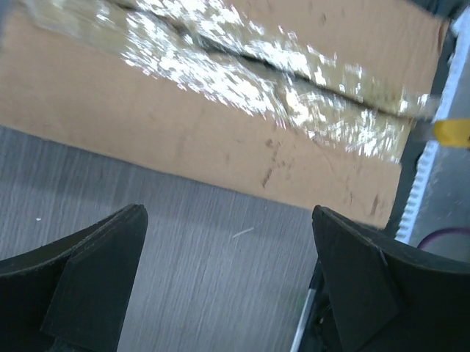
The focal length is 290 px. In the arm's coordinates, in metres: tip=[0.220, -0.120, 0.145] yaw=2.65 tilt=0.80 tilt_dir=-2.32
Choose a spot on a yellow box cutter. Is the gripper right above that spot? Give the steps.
Yellow box cutter: pixel (451, 132)
Where the gripper would land: (194, 181)
Error right in the picture ≈ 0.180 m
Error up in the picture ≈ 0.044 m
Picture right, in the arm's axes = (cos(yaw), sin(yaw)) = (cos(2.65), sin(2.65)) = (-0.882, 0.472)
Picture up, in the arm's axes = (-sin(yaw), cos(yaw)) = (-0.472, -0.882)
Move = error right · picture right + error up · picture up = 0.180 · (-0.882, 0.472) + 0.044 · (-0.472, -0.882) = (-0.180, 0.046) m
Goal = tip + move = (0.220, -0.120) + (-0.180, 0.046) = (0.040, -0.074) m
Length of the move = √((-0.180)² + 0.046²) = 0.186 m
Lined up (within 0.02 m)? 0.186 ≥ 0.02, so no
